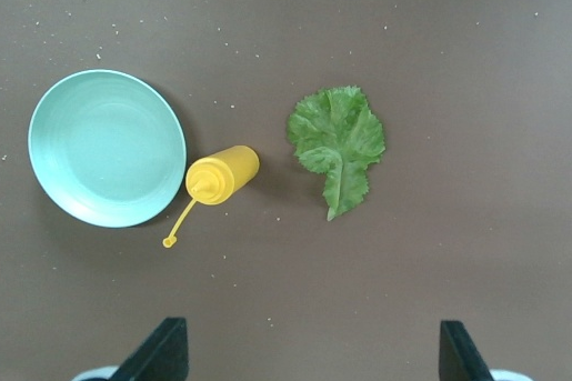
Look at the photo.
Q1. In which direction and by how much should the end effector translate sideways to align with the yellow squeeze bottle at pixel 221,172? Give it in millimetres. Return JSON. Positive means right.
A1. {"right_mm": -106}

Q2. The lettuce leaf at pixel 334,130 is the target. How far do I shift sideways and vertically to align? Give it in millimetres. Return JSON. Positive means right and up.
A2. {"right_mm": 0, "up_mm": 70}

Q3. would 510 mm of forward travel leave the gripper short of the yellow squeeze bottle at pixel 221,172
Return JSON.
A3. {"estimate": false}

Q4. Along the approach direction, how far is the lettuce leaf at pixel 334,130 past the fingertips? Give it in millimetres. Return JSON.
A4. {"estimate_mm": 391}

